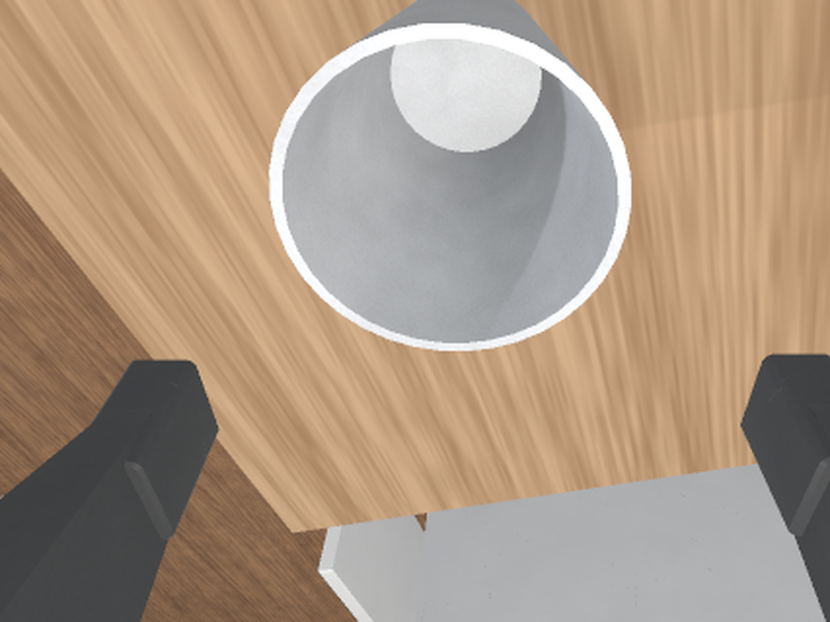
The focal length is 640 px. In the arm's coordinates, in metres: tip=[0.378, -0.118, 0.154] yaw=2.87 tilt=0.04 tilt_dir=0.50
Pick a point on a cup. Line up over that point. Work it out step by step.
Cup: pixel (451, 178)
Where the gripper would land: (489, 60)
Offset right in the image ≈ -0.014 m
Offset up in the image ≈ -0.036 m
Image right, in the arm's axes = (cos(yaw), sin(yaw)) = (cos(2.87), sin(2.87)) = (-0.963, 0.268)
Image up, in the arm's axes = (-sin(yaw), cos(yaw)) = (-0.268, -0.963)
Move = offset right × image right + offset up × image up = -0.014 × (-0.963, 0.268) + (-0.036) × (-0.268, -0.963) = (0.023, 0.031) m
Target = tip + move = (0.378, -0.118) + (0.023, 0.031) = (0.401, -0.087) m
Distance to move = √(0.023² + 0.031²) = 0.039 m
Lined up before moving (within 0.02 m)? 0.039 ≥ 0.02, so no
